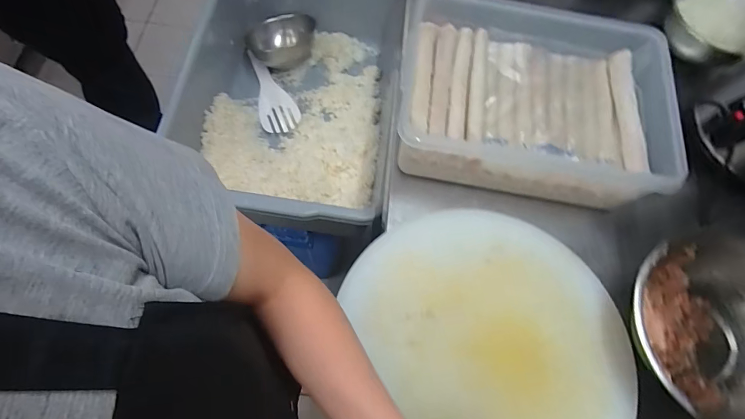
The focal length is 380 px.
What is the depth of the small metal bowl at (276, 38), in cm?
90.5
